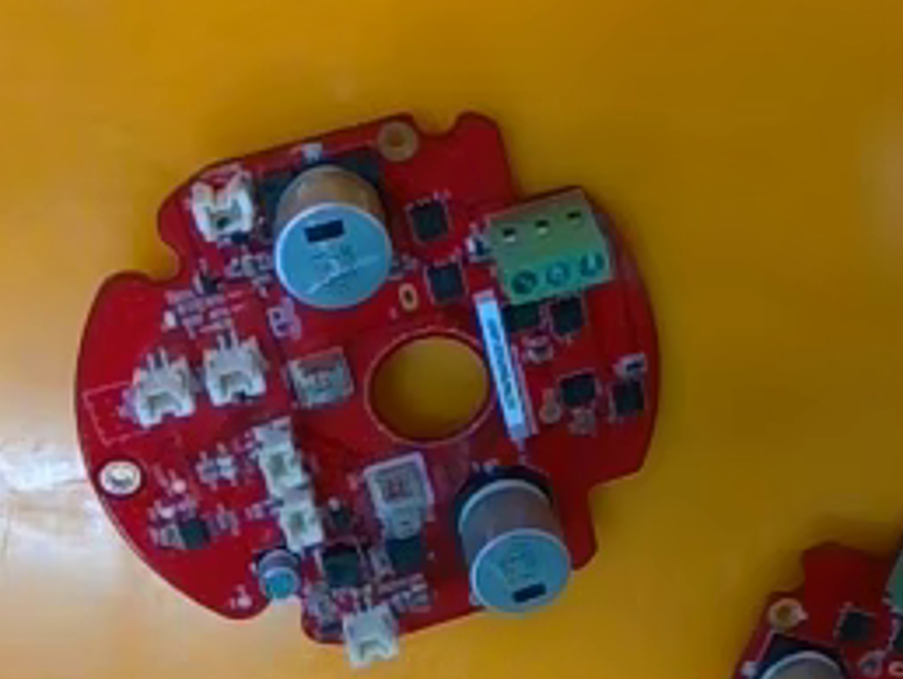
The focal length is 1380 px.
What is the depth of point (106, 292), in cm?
20.5
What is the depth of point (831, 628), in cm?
24.4
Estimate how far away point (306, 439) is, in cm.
21.9
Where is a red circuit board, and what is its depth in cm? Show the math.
Position in the image: (197, 498)
Edge pixels: (85, 462), (650, 301)
Size in pixels = sqrt((650 - 85)**2 + (462 - 301)**2) = 587 px
Actual size ~ 9.2 cm
Depth = focal length * actual size / size in pixels = 1380 * 9.2 / 587 = 21.6 cm
